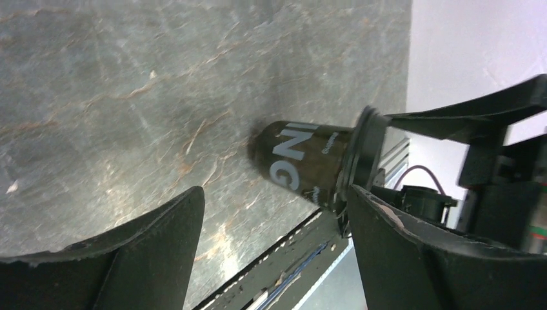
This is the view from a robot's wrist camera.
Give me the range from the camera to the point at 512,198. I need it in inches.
7 inches.
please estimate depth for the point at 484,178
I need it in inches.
8 inches.
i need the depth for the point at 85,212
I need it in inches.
7 inches.
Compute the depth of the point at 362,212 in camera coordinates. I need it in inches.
5 inches.
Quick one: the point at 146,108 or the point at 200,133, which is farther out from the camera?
The point at 200,133.
